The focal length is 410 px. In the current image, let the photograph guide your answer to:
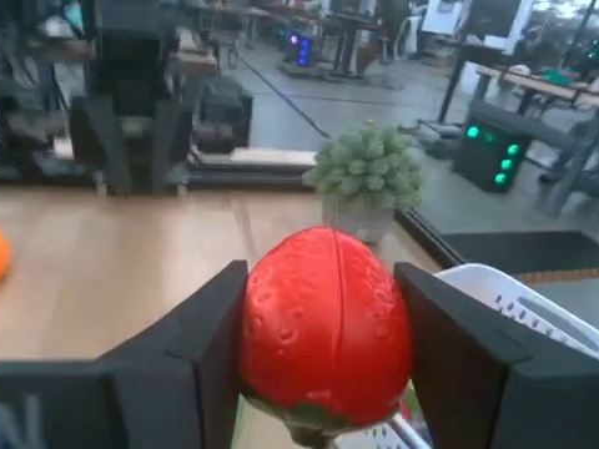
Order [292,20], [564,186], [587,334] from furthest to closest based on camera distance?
[292,20], [564,186], [587,334]

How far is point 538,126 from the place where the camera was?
3.136 m

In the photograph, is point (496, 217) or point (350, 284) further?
point (496, 217)

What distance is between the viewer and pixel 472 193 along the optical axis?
3129mm

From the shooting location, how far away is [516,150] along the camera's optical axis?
314.1 centimetres

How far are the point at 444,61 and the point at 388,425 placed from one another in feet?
16.682

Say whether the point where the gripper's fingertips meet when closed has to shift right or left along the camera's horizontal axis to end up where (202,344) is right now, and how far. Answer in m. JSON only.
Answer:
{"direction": "left", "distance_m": 0.021}

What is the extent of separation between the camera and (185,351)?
0.200 feet

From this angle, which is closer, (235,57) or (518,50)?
(518,50)

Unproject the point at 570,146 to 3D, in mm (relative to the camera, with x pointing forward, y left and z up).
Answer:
(2951, -1932, 557)

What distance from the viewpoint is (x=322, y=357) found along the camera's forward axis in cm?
7.8

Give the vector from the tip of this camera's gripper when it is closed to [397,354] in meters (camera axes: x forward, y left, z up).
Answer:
(-0.025, -0.015, -0.009)

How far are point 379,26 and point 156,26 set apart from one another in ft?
17.020

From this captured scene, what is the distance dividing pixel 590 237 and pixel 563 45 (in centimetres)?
167.0

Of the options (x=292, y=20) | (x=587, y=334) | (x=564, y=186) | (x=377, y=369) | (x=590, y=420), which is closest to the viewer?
(x=590, y=420)

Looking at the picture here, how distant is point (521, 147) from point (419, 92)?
6.518ft

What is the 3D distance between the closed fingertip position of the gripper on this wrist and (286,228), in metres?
0.435

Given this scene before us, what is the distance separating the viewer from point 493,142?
321.9cm

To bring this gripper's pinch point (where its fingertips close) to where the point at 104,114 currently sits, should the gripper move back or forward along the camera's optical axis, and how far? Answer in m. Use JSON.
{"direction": "forward", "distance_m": 0.177}

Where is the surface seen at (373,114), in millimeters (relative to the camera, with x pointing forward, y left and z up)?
(4399, -795, 1193)

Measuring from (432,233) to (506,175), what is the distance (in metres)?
3.054

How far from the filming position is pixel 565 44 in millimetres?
3347

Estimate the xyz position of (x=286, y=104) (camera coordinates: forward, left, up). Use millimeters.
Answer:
(4403, 148, 1314)

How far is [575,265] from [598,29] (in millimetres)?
2035

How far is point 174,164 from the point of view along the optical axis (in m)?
0.338

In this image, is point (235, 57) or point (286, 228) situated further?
point (235, 57)

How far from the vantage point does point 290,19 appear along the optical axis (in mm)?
5138
